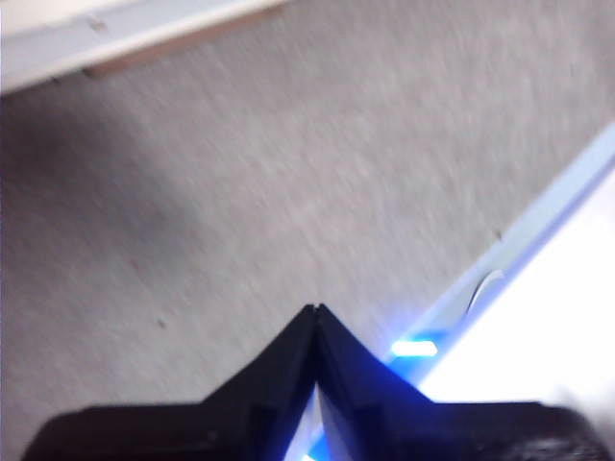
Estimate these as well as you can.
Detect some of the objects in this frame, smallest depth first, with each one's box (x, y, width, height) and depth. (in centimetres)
1. white baseboard: [1, 0, 286, 94]; 22.3 cm
2. white panel: [419, 173, 196, 257]; 36.7 cm

